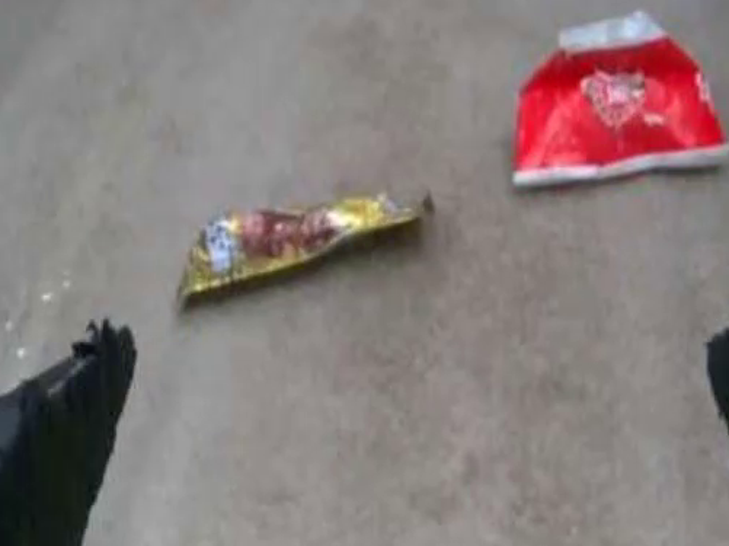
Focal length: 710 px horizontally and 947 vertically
- I want to know how far the red packet seen at (x=614, y=104) is from the gold wrapper seen at (x=242, y=246). No need to be exact. Tell me briefly.
- Somewhere around 0.30 meters.
